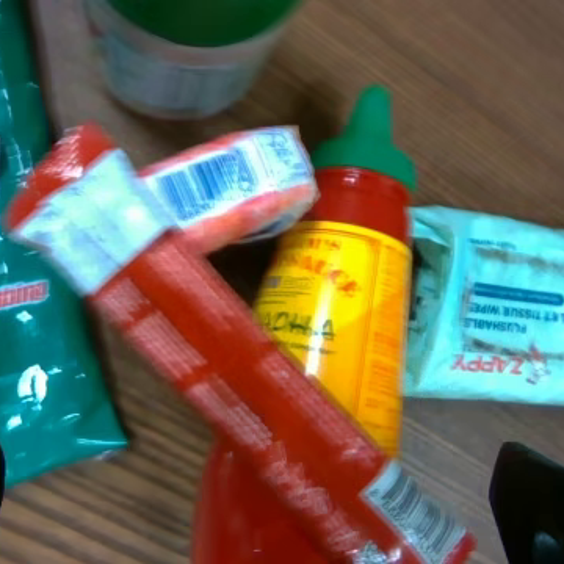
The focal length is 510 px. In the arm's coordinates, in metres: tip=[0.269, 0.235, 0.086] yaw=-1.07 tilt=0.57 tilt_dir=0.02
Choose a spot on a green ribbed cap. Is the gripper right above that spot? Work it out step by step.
Green ribbed cap: pixel (362, 149)
Going straight down, the gripper lands at: (211, 430)
Gap right in the image ≈ 0.056 m
Gap up in the image ≈ 0.084 m
Image right, in the arm's axes = (cos(yaw), sin(yaw)) = (cos(-1.07), sin(-1.07)) = (0.480, -0.877)
Image up, in the arm's axes = (-sin(yaw), cos(yaw)) = (0.877, 0.480)
Move = gap right * image right + gap up * image up = 0.056 * (0.480, -0.877) + 0.084 * (0.877, 0.480) = (0.101, -0.009) m
Target = tip + move = (0.269, 0.235) + (0.101, -0.009) = (0.370, 0.226) m
Length of the move = sqrt(0.101^2 + (-0.009)^2) = 0.101 m
Lined up (within 0.02 m)? 0.101 >= 0.02, so no
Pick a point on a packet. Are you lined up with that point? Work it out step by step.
Packet: pixel (528, 321)
Going straight down, the gripper lands at: (211, 430)
Gap right in the image ≈ 0.136 m
Gap up in the image ≈ 0.026 m
Image right, in the arm's axes = (cos(yaw), sin(yaw)) = (cos(-1.07), sin(-1.07)) = (0.480, -0.877)
Image up, in the arm's axes = (-sin(yaw), cos(yaw)) = (0.877, 0.480)
Move = gap right * image right + gap up * image up = 0.136 * (0.480, -0.877) + 0.026 * (0.877, 0.480) = (0.088, -0.107) m
Target = tip + move = (0.269, 0.235) + (0.088, -0.107) = (0.357, 0.128) m
Length of the move = sqrt(0.088^2 + (-0.107)^2) = 0.139 m
Lined up (within 0.02 m)? 0.139 >= 0.02, so no
